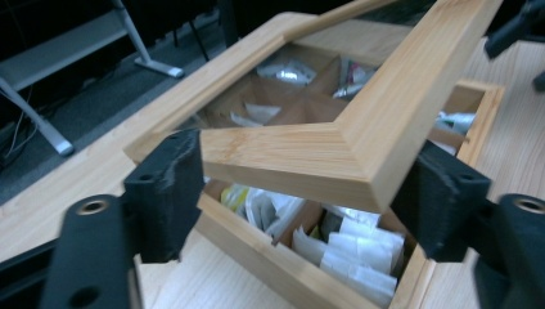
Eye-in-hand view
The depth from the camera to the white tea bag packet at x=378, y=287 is 14.4 cm.
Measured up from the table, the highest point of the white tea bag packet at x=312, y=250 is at 7.3 cm.
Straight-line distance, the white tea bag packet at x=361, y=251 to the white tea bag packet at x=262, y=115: 16.9 cm.
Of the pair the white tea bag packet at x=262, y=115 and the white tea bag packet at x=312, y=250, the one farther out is the white tea bag packet at x=262, y=115.
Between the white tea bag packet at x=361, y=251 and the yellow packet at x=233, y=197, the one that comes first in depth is the white tea bag packet.
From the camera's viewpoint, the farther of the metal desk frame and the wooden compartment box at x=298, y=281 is the metal desk frame.
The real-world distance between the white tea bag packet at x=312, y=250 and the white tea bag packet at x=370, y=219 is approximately 5.1 cm.
